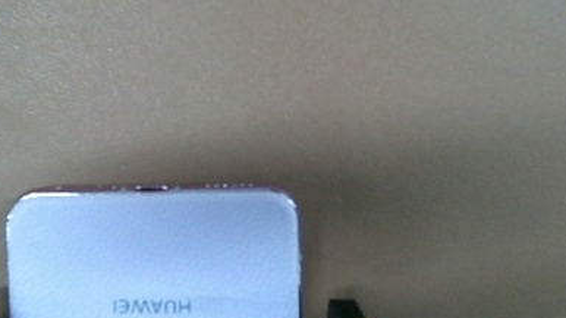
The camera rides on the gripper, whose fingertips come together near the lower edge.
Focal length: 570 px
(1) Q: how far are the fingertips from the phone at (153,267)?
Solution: 0.030 m.
